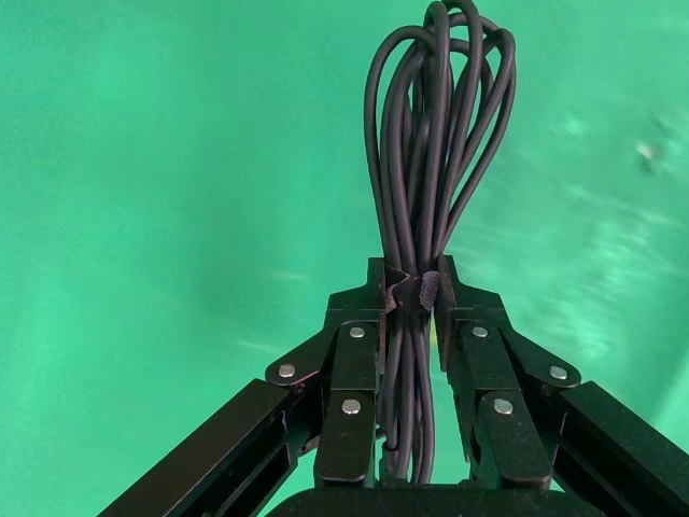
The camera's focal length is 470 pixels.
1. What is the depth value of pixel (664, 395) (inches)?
8.3
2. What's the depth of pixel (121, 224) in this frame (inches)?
9.9
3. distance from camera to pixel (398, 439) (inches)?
6.2
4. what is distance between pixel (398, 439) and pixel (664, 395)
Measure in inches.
5.7
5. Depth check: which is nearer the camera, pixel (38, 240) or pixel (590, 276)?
pixel (590, 276)
